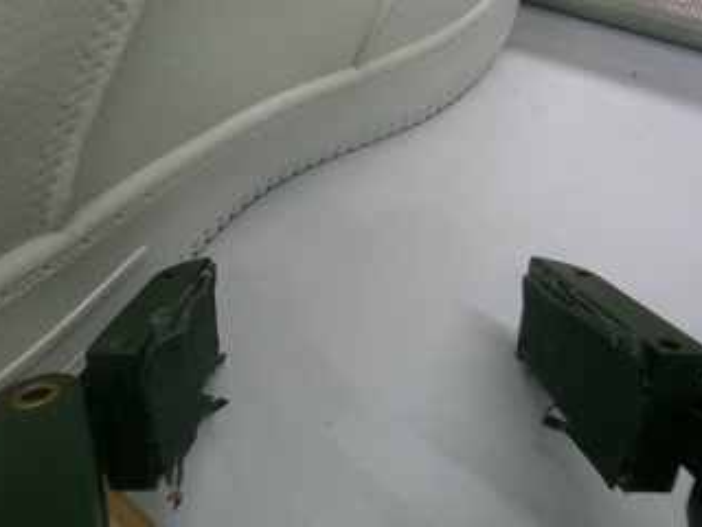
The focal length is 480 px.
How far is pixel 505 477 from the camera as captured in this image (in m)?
0.093

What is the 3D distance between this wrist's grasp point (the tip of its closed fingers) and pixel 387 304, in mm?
7

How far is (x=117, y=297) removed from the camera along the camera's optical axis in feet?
0.319

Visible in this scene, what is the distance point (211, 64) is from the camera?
0.095 metres

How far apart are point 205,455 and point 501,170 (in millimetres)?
114

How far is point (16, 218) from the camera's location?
0.077 m

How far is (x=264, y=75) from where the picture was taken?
10.7 centimetres

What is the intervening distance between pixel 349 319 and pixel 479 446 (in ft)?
0.127

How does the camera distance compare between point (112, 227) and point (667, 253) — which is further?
point (667, 253)

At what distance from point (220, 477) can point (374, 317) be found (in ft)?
0.157

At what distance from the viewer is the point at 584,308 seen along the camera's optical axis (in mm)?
76

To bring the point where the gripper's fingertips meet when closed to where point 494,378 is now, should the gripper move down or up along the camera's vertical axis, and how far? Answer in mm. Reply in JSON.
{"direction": "down", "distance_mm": 19}

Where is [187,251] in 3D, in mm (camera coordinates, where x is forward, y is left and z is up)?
(120, 42, 3)

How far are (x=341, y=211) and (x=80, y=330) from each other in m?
0.072

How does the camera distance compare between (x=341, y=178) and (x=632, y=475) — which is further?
(x=341, y=178)

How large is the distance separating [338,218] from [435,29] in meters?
0.063

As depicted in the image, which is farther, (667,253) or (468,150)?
(468,150)

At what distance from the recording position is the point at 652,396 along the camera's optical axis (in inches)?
2.44

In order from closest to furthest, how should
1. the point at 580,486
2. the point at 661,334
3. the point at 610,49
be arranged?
1. the point at 661,334
2. the point at 580,486
3. the point at 610,49

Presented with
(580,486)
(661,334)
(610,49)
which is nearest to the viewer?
(661,334)

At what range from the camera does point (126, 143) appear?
0.293ft

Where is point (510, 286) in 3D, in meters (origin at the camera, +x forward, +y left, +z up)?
(0.121, -0.039, -0.006)

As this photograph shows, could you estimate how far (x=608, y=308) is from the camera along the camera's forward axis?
7.2 centimetres

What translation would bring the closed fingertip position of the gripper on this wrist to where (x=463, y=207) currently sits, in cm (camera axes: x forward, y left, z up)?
(2.5, -2.9, 2.2)

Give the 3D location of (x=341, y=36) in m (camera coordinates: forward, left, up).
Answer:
(0.117, 0.003, 0.056)

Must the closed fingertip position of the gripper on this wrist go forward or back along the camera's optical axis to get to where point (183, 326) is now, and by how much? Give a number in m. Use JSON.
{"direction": "back", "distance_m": 0.042}
